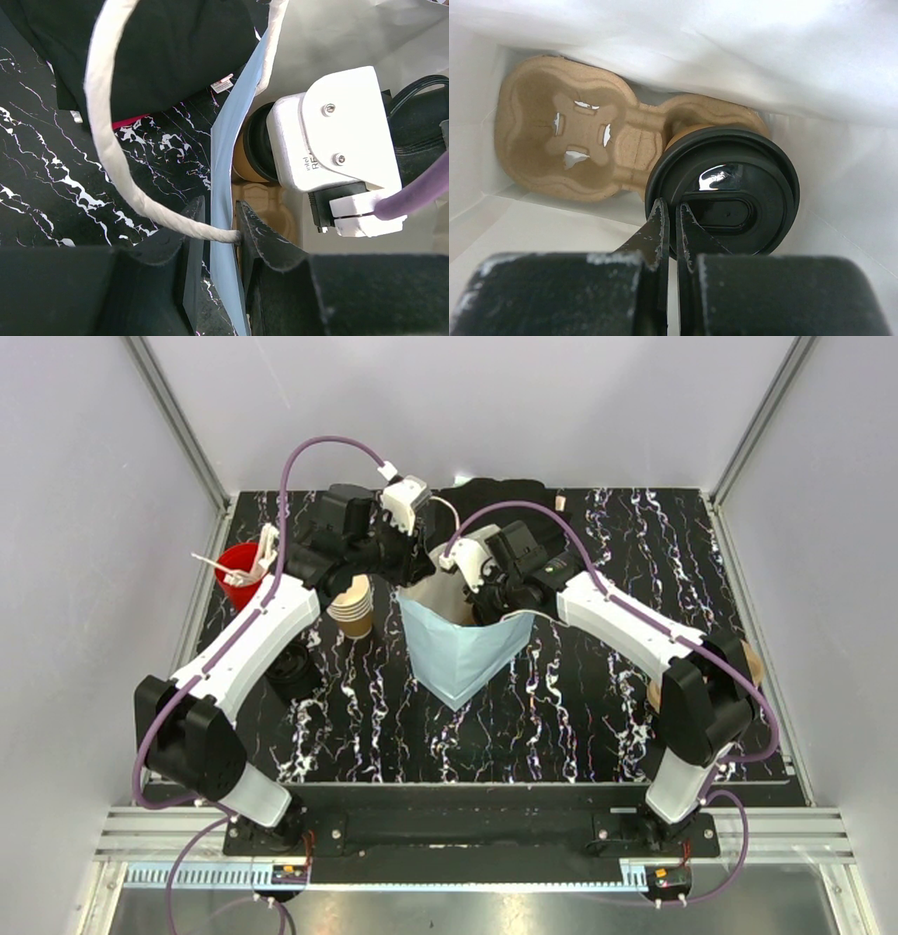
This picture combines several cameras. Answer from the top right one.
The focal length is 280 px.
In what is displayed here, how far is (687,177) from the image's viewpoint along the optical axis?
130 millimetres

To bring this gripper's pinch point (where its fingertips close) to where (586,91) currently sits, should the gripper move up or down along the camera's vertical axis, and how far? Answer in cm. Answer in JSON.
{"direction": "up", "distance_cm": 8.0}

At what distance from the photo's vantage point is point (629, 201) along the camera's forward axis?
0.824 feet

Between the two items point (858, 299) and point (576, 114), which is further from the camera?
point (576, 114)

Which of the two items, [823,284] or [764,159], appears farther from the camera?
[764,159]

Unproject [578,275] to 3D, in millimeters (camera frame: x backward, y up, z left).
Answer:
(-33, -13, 12)

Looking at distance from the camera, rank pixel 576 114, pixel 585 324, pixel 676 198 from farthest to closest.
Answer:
1. pixel 576 114
2. pixel 676 198
3. pixel 585 324

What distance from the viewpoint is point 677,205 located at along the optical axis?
0.134 meters

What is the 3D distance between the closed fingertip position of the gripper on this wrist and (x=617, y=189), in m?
0.092

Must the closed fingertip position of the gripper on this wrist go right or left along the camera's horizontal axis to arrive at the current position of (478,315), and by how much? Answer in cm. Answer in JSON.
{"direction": "left", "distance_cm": 2.0}

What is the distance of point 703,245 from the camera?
8.7 cm

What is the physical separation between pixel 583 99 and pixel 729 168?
0.139 metres

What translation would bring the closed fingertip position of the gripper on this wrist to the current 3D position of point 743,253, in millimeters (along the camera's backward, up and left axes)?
(0, -26, -38)

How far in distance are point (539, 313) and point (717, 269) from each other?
0.068ft

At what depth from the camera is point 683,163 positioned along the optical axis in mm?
135

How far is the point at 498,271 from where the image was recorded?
0.033 m

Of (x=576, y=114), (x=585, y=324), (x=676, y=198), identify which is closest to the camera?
(x=585, y=324)

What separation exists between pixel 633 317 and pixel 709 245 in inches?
2.18

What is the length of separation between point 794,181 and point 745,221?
34 mm

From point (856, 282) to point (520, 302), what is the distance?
39 mm

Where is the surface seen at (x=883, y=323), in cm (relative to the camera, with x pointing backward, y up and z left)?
(-3.0, -1.7, -2.3)

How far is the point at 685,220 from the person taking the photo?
0.366ft

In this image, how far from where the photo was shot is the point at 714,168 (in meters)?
0.133

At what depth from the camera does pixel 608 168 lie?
230 millimetres

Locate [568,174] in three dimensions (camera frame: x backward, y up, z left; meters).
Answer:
(-0.226, -0.002, 0.089)

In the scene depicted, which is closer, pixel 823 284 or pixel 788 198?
pixel 823 284
